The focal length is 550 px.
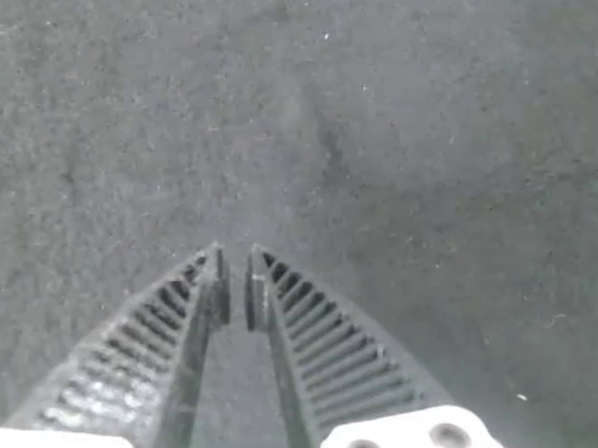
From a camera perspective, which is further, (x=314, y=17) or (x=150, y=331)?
(x=314, y=17)

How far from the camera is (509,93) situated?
6.35 inches

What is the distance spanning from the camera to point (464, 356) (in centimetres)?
15.4

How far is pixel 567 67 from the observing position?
6.32 inches

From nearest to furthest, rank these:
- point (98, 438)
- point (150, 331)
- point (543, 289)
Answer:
point (98, 438)
point (150, 331)
point (543, 289)

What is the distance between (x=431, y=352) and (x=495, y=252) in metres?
0.033

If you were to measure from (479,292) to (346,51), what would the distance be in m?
0.082

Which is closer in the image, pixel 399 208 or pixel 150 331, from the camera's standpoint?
pixel 150 331

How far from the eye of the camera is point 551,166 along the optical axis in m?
0.158

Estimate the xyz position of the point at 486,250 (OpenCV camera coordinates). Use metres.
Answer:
(0.052, 0.007, 0.157)

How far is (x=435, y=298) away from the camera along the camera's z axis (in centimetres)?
15.6

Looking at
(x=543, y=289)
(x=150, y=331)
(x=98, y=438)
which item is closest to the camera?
(x=98, y=438)

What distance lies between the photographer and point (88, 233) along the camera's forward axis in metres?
0.168

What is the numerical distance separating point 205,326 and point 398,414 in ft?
0.142

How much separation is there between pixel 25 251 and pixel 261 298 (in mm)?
94

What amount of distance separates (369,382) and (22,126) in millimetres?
143

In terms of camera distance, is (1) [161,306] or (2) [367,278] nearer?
(1) [161,306]

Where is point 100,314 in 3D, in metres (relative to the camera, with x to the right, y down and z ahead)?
(-0.059, 0.027, 0.165)

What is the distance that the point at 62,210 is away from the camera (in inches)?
6.69

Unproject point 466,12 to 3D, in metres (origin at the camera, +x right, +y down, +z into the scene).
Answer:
(0.051, -0.064, 0.166)

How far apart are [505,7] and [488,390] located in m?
0.111

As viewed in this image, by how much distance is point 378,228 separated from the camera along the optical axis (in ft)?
0.526

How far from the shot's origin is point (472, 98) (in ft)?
0.533
